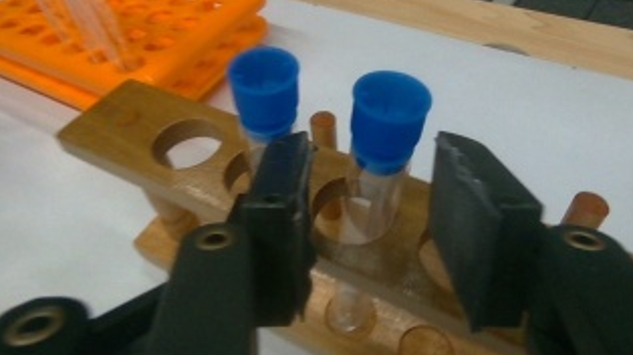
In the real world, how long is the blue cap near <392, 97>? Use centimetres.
2.2 cm
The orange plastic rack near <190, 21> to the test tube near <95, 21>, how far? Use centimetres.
6.8 cm
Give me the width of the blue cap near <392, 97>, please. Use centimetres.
1.4 cm
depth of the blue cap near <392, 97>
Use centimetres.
9.1 cm
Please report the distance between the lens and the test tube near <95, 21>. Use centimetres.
21.1 cm
